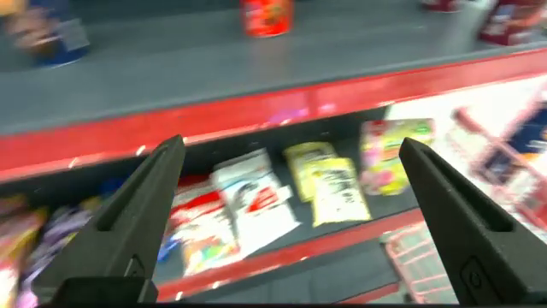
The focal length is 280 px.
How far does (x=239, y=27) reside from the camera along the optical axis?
45.9cm

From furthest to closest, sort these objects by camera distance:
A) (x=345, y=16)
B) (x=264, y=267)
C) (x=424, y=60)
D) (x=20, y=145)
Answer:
(x=264, y=267)
(x=345, y=16)
(x=424, y=60)
(x=20, y=145)

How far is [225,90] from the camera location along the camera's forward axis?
32.0 cm

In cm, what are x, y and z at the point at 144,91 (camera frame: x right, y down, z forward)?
(-14.9, -8.0, 32.5)

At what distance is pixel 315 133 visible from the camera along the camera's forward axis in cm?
82.4

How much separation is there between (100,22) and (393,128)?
0.621 m

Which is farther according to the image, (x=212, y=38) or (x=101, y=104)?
(x=212, y=38)

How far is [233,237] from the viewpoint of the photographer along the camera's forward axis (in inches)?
24.62

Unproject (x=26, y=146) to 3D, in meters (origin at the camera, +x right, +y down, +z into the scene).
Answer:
(-0.244, -0.013, 0.277)

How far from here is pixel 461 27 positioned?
441 millimetres

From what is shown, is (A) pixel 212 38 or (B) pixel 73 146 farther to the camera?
(A) pixel 212 38

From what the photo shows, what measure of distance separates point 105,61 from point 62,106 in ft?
0.368

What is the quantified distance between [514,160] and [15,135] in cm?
77.2

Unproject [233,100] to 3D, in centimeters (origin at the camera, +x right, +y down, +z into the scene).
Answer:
(-4.3, -6.6, 31.4)

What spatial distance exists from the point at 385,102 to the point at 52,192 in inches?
31.01

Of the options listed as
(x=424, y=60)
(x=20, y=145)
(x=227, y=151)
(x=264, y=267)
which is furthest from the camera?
(x=227, y=151)

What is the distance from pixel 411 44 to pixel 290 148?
470 mm

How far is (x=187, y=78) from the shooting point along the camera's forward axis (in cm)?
34.5

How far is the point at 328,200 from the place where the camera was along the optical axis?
26.90 inches

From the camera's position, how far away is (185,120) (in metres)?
0.307

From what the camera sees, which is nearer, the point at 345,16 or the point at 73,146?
the point at 73,146

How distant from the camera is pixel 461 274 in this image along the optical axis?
0.284 ft

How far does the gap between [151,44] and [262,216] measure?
1.351 ft
